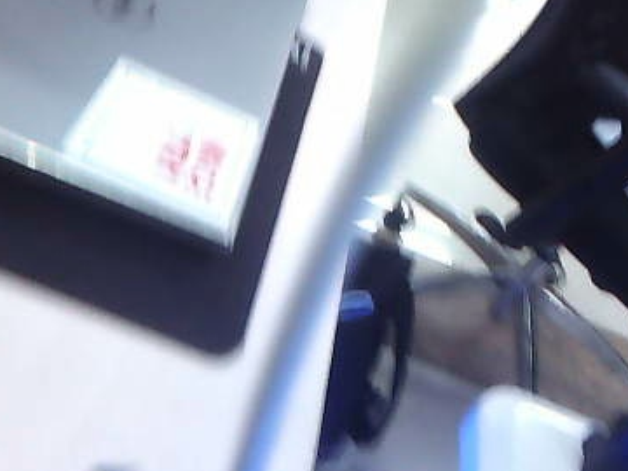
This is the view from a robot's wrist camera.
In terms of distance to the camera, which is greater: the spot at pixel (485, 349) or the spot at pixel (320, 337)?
the spot at pixel (485, 349)
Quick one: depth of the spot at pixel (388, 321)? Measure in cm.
99.8 cm
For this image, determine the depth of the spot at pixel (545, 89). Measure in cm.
119.5 cm
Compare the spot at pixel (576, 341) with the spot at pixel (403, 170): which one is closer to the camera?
the spot at pixel (576, 341)
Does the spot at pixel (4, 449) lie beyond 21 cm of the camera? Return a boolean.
true
